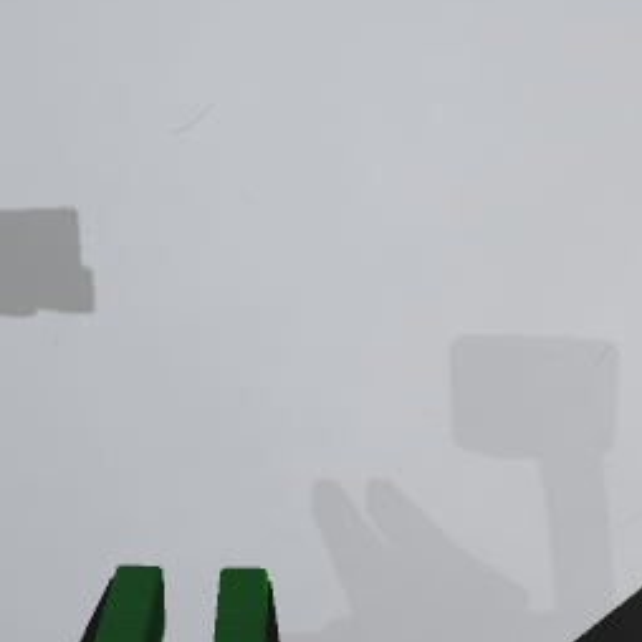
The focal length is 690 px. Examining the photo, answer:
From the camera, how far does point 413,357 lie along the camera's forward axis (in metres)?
0.232

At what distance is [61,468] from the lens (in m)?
0.216

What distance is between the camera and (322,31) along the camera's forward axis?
7.28 inches

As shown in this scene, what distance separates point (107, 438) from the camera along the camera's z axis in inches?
8.50
